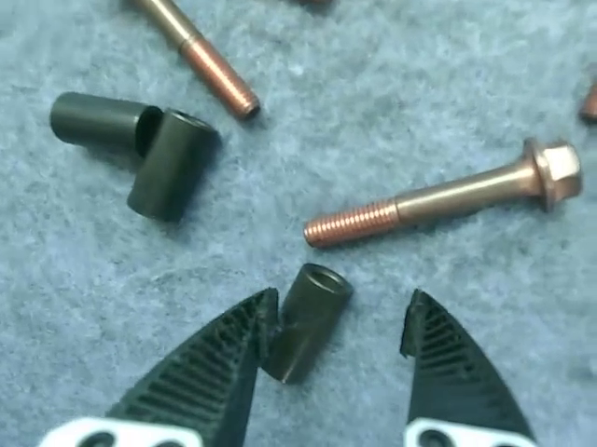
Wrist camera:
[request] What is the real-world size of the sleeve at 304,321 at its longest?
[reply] My estimate is 3.7 cm.
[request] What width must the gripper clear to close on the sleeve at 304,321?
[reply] The sleeve at 304,321: about 1.6 cm.
